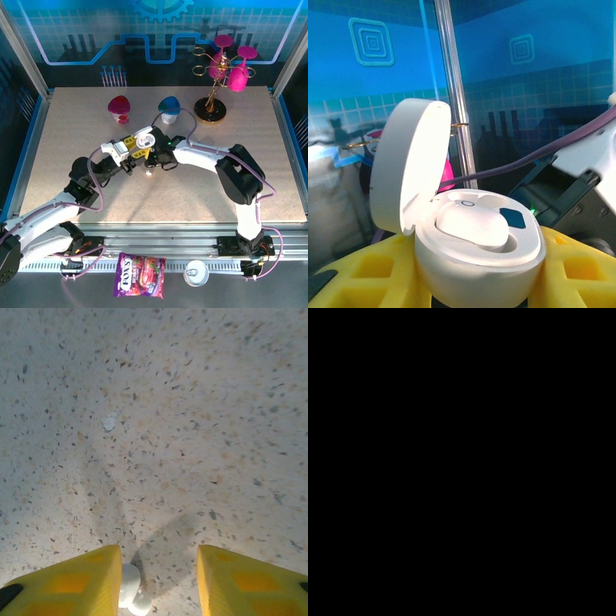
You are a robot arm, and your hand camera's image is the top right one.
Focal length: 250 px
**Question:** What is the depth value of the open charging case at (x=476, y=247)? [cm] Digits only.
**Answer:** 6.3

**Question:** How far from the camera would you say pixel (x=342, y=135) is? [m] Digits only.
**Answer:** 0.612

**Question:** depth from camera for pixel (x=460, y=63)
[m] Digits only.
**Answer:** 0.868

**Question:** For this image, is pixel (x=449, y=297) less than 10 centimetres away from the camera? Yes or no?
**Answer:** Yes

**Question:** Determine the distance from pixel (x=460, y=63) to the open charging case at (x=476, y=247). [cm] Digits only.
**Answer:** 87.3

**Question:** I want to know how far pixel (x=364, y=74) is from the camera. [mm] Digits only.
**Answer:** 652

